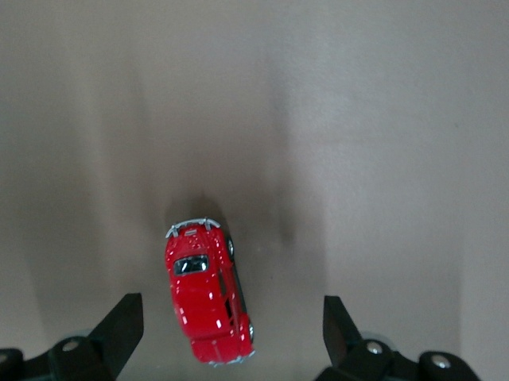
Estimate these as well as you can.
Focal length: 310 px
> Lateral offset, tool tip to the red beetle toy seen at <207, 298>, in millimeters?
I'd say 20 mm to the left.
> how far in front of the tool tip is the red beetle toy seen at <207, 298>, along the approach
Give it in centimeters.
It's 3.2 cm.
